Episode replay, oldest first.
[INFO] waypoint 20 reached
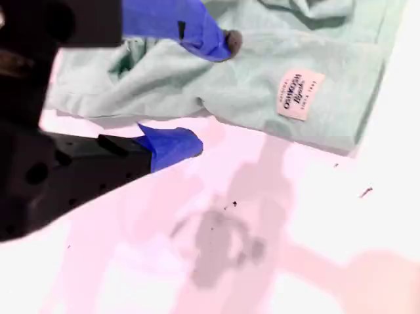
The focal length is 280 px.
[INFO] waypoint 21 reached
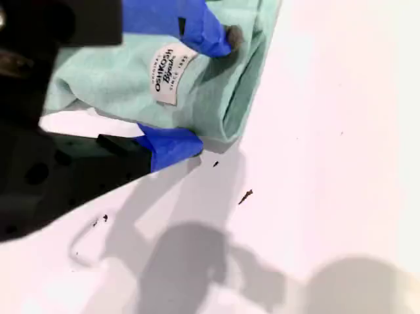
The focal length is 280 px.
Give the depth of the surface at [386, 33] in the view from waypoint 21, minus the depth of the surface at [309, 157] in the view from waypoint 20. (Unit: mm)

-36

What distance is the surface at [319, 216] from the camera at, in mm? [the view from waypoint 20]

138

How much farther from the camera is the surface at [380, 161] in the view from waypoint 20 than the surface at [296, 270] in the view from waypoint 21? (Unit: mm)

25

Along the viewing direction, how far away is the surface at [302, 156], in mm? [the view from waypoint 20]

143

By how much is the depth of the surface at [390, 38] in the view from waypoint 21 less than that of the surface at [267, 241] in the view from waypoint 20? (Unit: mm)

51

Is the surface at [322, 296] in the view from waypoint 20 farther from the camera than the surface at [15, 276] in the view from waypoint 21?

No.

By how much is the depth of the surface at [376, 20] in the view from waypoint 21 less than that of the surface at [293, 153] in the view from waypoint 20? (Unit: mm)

39

